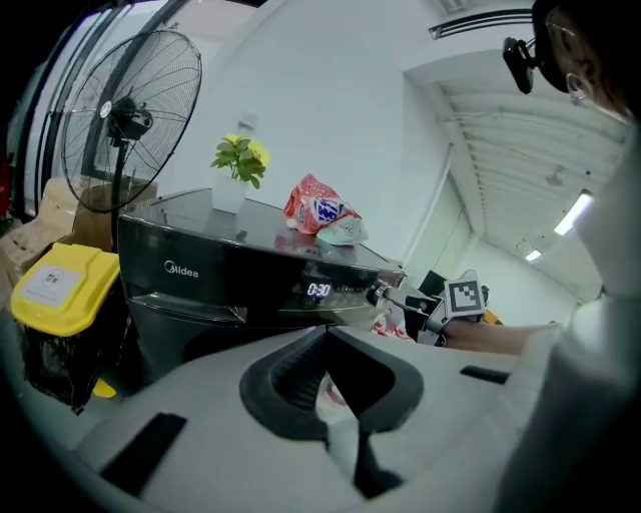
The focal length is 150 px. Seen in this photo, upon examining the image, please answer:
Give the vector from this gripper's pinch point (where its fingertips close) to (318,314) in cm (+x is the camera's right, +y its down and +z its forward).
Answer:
(-1.5, 5.9, 16.0)

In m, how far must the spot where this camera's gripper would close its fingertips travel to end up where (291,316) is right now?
0.155

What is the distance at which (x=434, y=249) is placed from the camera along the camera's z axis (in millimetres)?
2471

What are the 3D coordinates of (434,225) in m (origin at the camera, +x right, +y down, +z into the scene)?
(1.810, -0.451, 2.121)

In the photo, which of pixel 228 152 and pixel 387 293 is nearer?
pixel 228 152

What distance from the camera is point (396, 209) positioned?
136.4 centimetres

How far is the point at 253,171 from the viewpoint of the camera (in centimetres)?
27.2

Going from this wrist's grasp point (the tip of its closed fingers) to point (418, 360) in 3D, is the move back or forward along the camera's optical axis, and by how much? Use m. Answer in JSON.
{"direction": "back", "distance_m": 0.060}

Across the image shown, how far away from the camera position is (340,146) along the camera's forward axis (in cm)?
88.2

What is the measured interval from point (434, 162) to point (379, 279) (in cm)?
189.1

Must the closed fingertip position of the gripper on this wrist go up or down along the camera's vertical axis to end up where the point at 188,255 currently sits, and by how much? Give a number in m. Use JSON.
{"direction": "up", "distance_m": 0.050}

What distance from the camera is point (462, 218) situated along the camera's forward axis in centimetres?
265.7

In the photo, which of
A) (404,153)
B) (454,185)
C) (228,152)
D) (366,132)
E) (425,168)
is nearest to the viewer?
(228,152)

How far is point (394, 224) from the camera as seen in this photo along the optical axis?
4.736 feet

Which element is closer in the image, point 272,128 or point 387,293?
point 387,293

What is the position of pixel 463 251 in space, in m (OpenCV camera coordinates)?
(4.176, -0.046, 3.552)

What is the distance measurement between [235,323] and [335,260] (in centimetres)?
19.0

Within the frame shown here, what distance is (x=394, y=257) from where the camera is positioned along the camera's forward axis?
1.686m

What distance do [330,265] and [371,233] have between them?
120.7cm

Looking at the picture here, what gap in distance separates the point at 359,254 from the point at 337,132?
91.1 cm

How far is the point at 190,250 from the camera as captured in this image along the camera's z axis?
144 millimetres

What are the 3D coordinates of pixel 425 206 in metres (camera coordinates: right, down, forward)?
(1.239, -0.567, 1.590)

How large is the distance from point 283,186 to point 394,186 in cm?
97.2

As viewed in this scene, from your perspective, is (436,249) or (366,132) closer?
(366,132)

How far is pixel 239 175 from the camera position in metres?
0.242

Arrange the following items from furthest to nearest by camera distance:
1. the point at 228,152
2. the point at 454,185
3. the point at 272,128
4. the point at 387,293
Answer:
the point at 454,185 > the point at 272,128 > the point at 387,293 > the point at 228,152

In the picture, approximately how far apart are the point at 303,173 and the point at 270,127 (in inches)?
13.16
